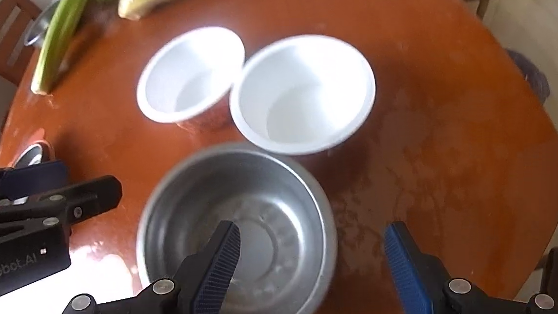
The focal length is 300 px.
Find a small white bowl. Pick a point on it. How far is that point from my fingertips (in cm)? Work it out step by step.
Where the fingertips would meet: at (317, 231), depth: about 12.9 cm
Small white bowl: at (305, 91), depth: about 27.1 cm
Forward = object depth - fingertip depth = 27.1 - 12.9 = 14.2 cm
Right of the fingertips: about -1.0 cm
Down from the fingertips: about -8.9 cm
Straight-line distance = sqrt(forward^2 + right^2 + down^2) = sqrt(14.2^2 + (-1.0)^2 + (-8.9)^2) = 16.8 cm
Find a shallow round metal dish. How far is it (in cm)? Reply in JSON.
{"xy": [281, 210], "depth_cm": 22.9}
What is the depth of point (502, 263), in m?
0.19
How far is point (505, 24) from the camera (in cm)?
129.9
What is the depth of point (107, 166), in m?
0.28
